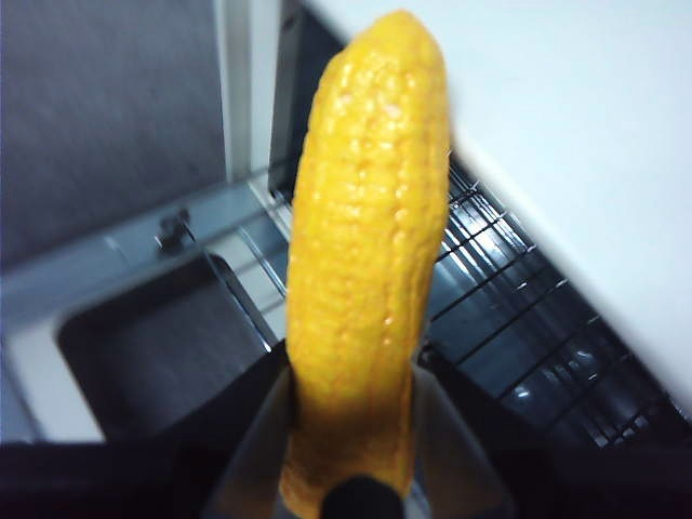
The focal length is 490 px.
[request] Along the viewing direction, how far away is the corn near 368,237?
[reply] Around 0.099 m.
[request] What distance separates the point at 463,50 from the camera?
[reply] Around 0.132 m.
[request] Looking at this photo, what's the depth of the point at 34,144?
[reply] Around 0.316 m.
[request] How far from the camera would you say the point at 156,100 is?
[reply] Around 0.354 m.
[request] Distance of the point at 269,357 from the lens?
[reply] Around 0.115 m.
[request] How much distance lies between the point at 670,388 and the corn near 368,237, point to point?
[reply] Around 0.078 m.
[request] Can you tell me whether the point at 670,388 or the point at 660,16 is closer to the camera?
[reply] The point at 670,388.
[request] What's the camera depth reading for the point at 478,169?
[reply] Around 0.122 m.
